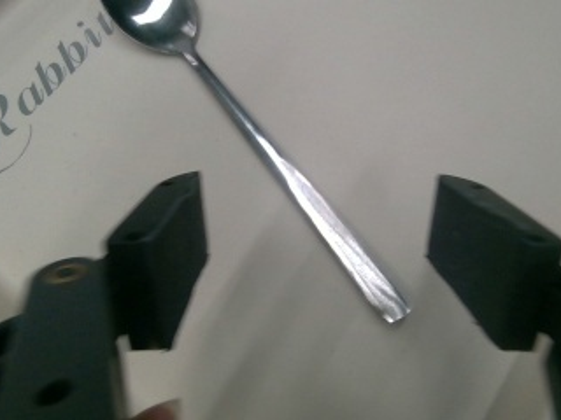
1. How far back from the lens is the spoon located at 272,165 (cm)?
14.5 cm
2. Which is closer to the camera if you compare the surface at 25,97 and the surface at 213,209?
the surface at 213,209
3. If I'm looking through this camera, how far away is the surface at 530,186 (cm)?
13.5 cm
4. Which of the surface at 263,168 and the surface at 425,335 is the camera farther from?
the surface at 263,168
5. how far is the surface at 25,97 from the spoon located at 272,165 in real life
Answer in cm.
11.2 cm
